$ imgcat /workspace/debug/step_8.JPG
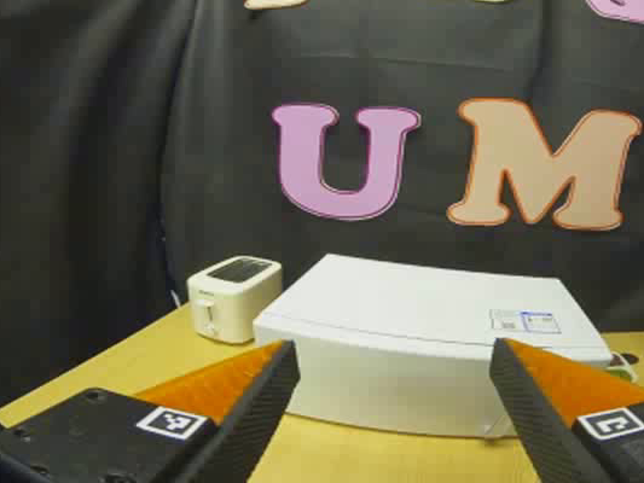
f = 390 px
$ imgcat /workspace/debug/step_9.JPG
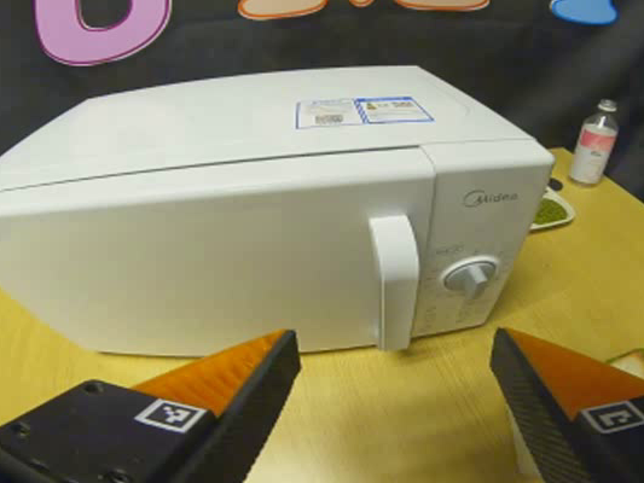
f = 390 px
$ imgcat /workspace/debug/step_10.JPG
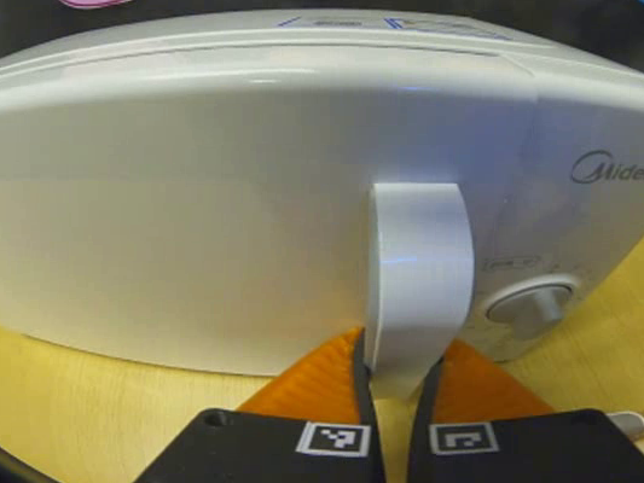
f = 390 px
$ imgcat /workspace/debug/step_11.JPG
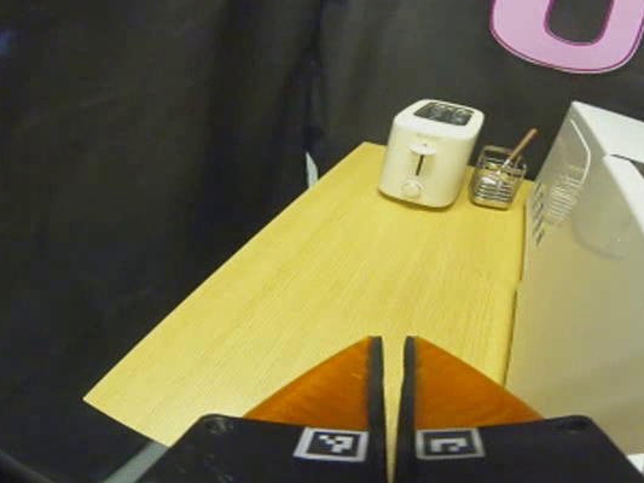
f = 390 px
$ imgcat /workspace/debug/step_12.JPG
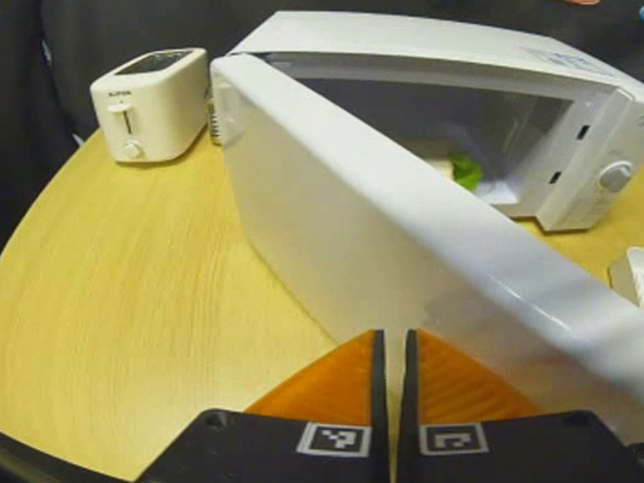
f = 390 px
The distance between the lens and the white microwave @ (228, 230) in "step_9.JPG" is 210 millimeters.
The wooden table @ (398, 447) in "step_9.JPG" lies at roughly 277 millimeters from the camera.
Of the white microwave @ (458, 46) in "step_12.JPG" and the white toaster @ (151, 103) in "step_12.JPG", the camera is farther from the white toaster.
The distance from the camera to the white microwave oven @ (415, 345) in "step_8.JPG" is 398 millimeters.
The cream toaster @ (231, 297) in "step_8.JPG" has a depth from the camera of 710 millimeters.
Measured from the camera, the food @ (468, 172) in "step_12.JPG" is 395 millimeters away.
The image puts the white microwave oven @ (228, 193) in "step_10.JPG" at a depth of 101 millimeters.
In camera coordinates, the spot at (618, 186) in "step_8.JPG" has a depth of 582 millimeters.
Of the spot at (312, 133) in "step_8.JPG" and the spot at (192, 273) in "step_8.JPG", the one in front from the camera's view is the spot at (312, 133) in "step_8.JPG".
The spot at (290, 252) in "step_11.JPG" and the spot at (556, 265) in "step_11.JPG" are 306 millimeters apart.
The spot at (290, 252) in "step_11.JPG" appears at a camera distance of 479 millimeters.
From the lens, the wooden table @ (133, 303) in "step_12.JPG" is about 361 millimeters away.
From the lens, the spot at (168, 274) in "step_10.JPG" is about 137 millimeters away.
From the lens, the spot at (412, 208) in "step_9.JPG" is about 206 millimeters away.
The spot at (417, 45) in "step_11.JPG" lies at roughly 627 millimeters from the camera.
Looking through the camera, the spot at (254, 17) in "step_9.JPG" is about 458 millimeters away.
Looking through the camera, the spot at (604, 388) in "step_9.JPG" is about 83 millimeters away.
